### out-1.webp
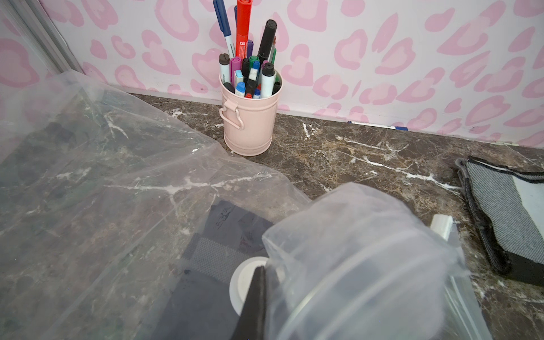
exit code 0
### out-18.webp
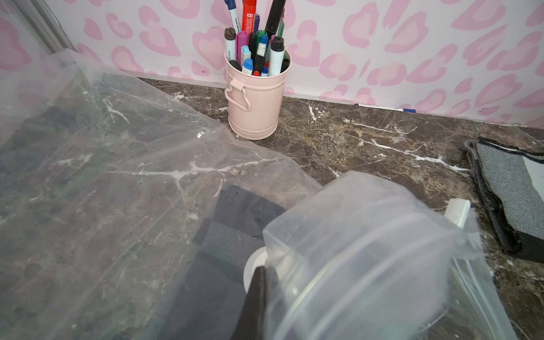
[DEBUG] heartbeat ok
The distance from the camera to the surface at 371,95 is 433 millimeters.
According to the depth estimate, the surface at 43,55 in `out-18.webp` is 348 millimeters from the camera.
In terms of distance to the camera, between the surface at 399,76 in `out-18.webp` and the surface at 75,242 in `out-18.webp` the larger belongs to the surface at 399,76 in `out-18.webp`.
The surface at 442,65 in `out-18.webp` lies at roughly 378 millimeters from the camera.
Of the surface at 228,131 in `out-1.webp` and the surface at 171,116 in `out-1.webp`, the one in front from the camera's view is the surface at 228,131 in `out-1.webp`.
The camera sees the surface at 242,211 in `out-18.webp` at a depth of 269 millimeters.
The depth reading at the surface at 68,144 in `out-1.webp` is 313 millimeters.
